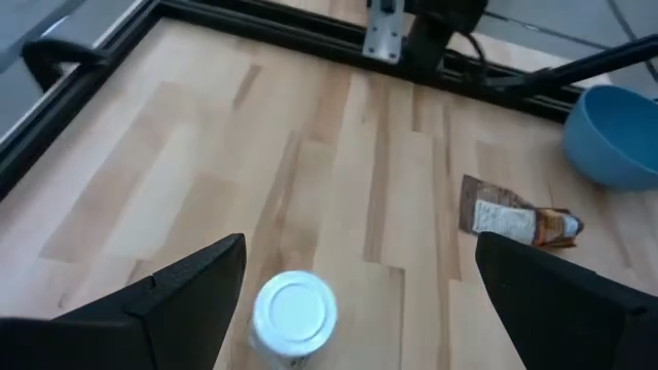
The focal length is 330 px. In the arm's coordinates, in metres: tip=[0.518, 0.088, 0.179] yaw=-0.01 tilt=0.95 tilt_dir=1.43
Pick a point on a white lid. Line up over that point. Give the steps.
White lid: at (295, 307)
Spot straight below the gripper: (323, 309)
Gap right in the picture ≈ -0.016 m
Gap up in the picture ≈ 0.001 m
Picture right, in the arm's axes = (cos(yaw), sin(yaw)) = (cos(-0.01), sin(-0.01)) = (1.000, -0.010)
Picture up, in the arm's axes = (-sin(yaw), cos(yaw)) = (0.010, 1.000)
Move = gap right × picture right + gap up × picture up = -0.016 × (1.000, -0.010) + 0.001 × (0.010, 1.000) = (-0.016, 0.001) m
New position = tip + move = (0.518, 0.088) + (-0.016, 0.001) = (0.502, 0.089) m
Distance to move = √((-0.016)² + 0.001²) = 0.016 m
Lined up before moving (within 0.02 m)? 0.016 < 0.02, so yes
